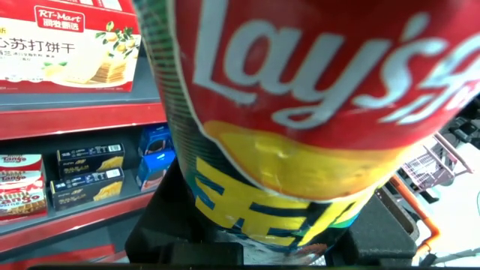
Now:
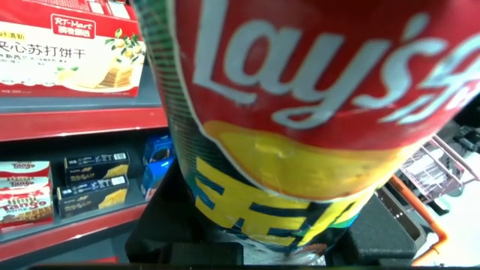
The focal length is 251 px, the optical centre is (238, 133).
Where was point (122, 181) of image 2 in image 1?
[117, 173]
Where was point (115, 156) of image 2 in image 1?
[110, 148]
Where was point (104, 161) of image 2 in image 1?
[98, 153]
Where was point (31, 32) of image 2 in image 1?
[12, 25]
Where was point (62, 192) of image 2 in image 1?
[56, 186]
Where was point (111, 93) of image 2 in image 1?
[103, 88]
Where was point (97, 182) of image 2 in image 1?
[92, 175]
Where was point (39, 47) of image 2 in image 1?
[23, 42]
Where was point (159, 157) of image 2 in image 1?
[154, 148]
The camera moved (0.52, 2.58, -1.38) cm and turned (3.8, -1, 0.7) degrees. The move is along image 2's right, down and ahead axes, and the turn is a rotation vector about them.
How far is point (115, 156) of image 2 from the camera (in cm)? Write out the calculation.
In image 1: (110, 148)
Lens distortion: small
Without the rotation = (110, 148) rotated by (-3.8, 1, -0.7) degrees = (115, 166)
Parallax in y = 166 - 156 = 10 px
Pixels from centre = 166 - 133 = 33 px
Depth = (focal length · move down - pixels from centre · move ahead) / parallax = (251 · 2.58 - 33 · (-1.38)) / 10 = (647.58 - (-45.54)) / 10 = 693.12 / 10 = 69.3 cm
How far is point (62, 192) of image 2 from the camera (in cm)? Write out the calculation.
In image 1: (56, 186)
Lens distortion: small
Without the rotation = (56, 186) rotated by (-3.8, 1, -0.7) degrees = (60, 205)
Parallax in y = 205 - 192 = 13 px
Pixels from centre = 205 - 133 = 72 px
Depth = (focal length · move down - pixels from centre · move ahead) / parallax = (251 · 2.58 - 72 · (-1.38)) / 13 = (647.58 - (-99.36)) / 13 = 746.94 / 13 = 57.5 cm
